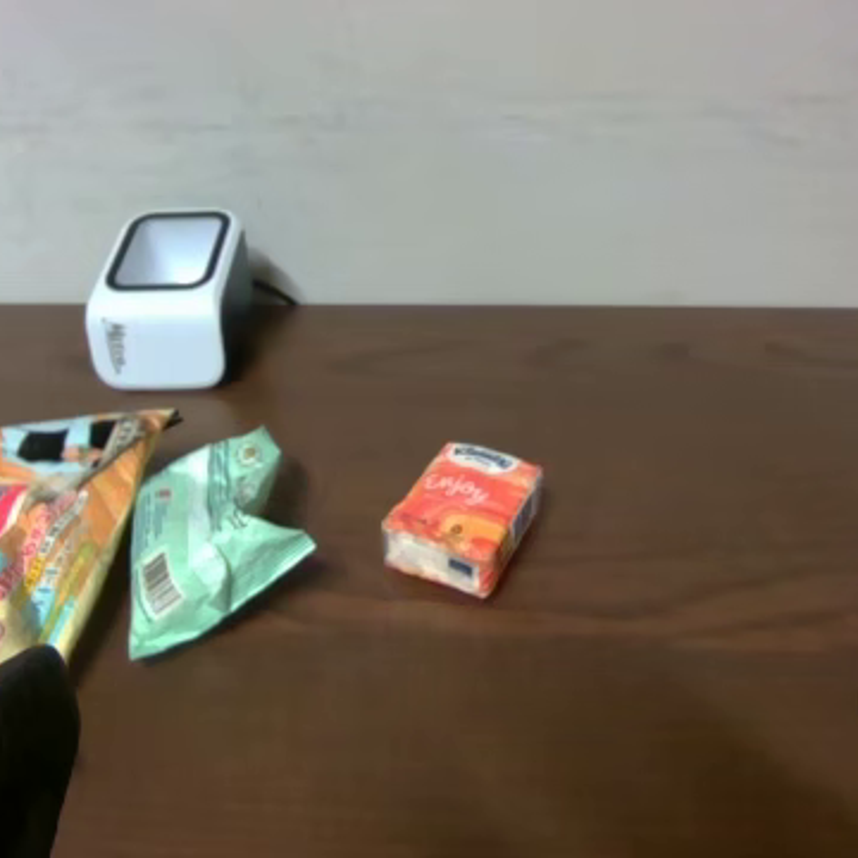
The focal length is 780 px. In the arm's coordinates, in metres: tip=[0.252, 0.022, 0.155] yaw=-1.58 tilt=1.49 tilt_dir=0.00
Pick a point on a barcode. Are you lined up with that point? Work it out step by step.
Barcode: at (160, 594)
Going straight down, the gripper lands: below the image
Offset right in the image ~ -0.124 m
Offset up in the image ~ 0.170 m
Image right, in the arm's axes = (cos(yaw), sin(yaw)) = (cos(-1.58), sin(-1.58)) = (-0.009, -1.000)
Image up, in the arm's axes = (-sin(yaw), cos(yaw)) = (1.000, -0.009)
Move = offset right * image right + offset up * image up = -0.124 * (-0.009, -1.000) + 0.170 * (1.000, -0.009) = (0.171, 0.122) m
Target = tip + move = (0.252, 0.022) + (0.171, 0.122) = (0.423, 0.144) m
Length of the move = sqrt(0.171**2 + 0.122**2) = 0.210 m
Lined up (within 0.02 m)? 0.210 >= 0.02, so no
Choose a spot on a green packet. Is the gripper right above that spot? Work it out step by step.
Green packet: at (213, 551)
Going straight down, the gripper lands: below the image
Offset right in the image ~ -0.103 m
Offset up in the image ~ 0.180 m
Image right, in the arm's axes = (cos(yaw), sin(yaw)) = (cos(-1.58), sin(-1.58)) = (-0.009, -1.000)
Image up, in the arm's axes = (-sin(yaw), cos(yaw)) = (1.000, -0.009)
Move = offset right * image right + offset up * image up = -0.103 * (-0.009, -1.000) + 0.180 * (1.000, -0.009) = (0.181, 0.101) m
Target = tip + move = (0.252, 0.022) + (0.181, 0.101) = (0.433, 0.123) m
Length of the move = sqrt(0.181**2 + 0.101**2) = 0.207 m
Lined up (within 0.02 m)? 0.207 >= 0.02, so no
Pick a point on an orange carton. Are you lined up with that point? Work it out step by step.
Orange carton: at (456, 525)
Going straight down, the gripper lands: below the image
Offset right in the image ~ -0.005 m
Offset up in the image ~ 0.202 m
Image right, in the arm's axes = (cos(yaw), sin(yaw)) = (cos(-1.58), sin(-1.58)) = (-0.009, -1.000)
Image up, in the arm's axes = (-sin(yaw), cos(yaw)) = (1.000, -0.009)
Move = offset right * image right + offset up * image up = -0.005 * (-0.009, -1.000) + 0.202 * (1.000, -0.009) = (0.202, 0.003) m
Target = tip + move = (0.252, 0.022) + (0.202, 0.003) = (0.454, 0.025) m
Length of the move = sqrt(0.202**2 + 0.003**2) = 0.202 m
Lined up (within 0.02 m)? 0.202 >= 0.02, so no
